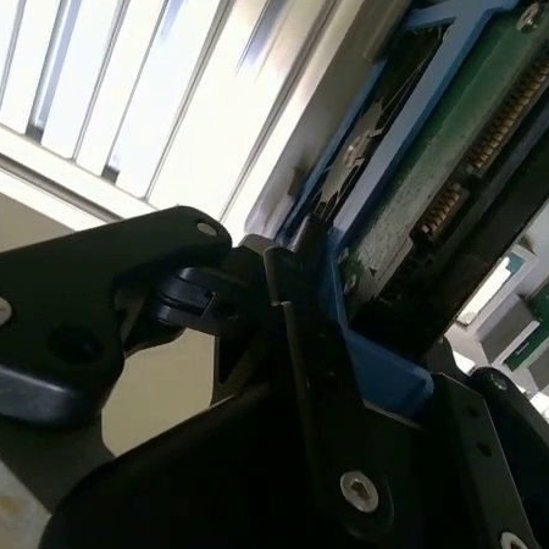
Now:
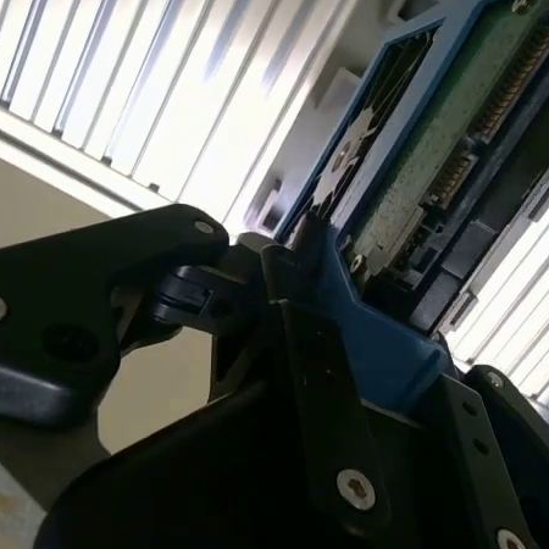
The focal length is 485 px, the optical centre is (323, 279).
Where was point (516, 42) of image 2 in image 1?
moved
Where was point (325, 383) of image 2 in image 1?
on the gripper
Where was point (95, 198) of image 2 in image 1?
[22, 190]
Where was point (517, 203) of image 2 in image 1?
moved
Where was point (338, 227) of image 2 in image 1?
moved
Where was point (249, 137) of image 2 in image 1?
[246, 97]
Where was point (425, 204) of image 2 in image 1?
moved
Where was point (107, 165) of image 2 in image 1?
[34, 141]
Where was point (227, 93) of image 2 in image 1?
[207, 22]
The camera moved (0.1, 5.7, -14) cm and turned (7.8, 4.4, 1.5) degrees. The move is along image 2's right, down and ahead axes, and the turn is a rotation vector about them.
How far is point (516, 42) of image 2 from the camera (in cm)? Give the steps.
Match in image 1: it moved, so can't triangulate
Depth by eye: about 11.3 cm
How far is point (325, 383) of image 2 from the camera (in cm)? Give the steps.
Match in image 1: it moves with the camera, so can't triangulate
Depth by eye: about 8.3 cm
